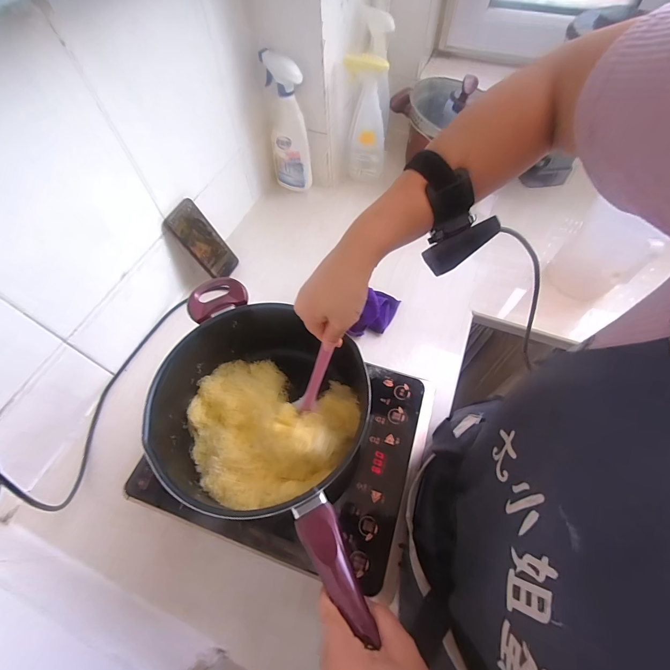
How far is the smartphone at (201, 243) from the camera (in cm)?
66.1
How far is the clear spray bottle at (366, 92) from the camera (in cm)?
75.6
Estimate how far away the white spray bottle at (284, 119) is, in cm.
77.0
